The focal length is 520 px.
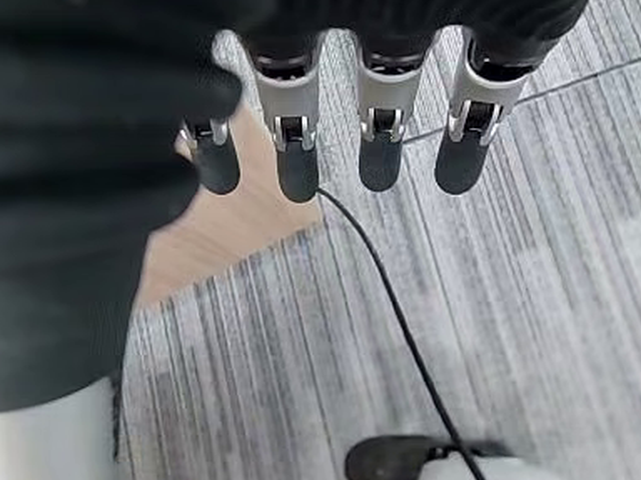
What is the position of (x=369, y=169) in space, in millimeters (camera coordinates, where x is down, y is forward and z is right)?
(-26, 205, 18)

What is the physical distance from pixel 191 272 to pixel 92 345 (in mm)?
562

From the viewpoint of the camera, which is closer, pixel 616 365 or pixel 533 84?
pixel 616 365

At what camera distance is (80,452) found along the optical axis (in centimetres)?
7.1

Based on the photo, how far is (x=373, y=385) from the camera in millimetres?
617

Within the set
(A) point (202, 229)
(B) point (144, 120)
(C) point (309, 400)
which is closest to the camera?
(B) point (144, 120)

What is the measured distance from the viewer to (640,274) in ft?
1.964

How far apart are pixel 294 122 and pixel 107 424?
103 millimetres

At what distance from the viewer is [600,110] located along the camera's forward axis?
25.86 inches

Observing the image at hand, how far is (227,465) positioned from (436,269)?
0.352m

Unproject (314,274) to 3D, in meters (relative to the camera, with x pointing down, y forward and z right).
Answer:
(0.044, 0.671, -0.008)

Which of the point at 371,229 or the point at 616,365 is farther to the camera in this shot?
the point at 371,229

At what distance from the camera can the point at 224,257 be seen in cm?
62.0

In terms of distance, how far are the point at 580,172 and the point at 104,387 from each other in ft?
2.174

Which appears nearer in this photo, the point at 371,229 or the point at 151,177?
the point at 151,177

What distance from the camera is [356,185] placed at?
69.4 cm

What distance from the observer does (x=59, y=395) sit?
2.43 inches

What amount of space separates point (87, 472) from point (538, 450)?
0.590 meters

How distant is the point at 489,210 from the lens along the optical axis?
25.57 inches

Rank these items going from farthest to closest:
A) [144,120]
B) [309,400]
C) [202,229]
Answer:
1. [309,400]
2. [202,229]
3. [144,120]

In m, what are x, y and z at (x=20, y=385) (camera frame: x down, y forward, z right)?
(0.017, 0.057, -0.035)

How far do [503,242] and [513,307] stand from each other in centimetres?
7.7

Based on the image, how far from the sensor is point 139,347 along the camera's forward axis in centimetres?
69.1
